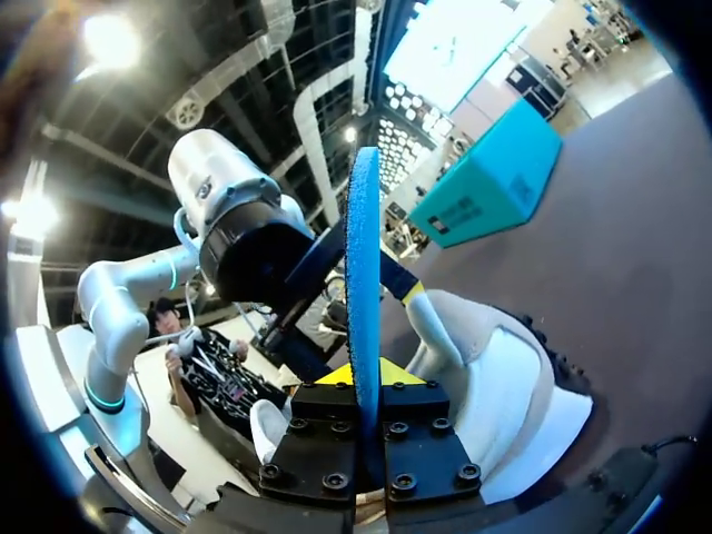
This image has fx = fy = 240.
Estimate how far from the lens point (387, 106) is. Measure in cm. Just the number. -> 554.9
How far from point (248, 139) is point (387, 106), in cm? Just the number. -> 396.9
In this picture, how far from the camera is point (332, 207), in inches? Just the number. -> 302.0
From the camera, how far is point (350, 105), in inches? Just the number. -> 212.8
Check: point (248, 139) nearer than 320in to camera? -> Yep
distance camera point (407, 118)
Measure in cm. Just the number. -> 557.4
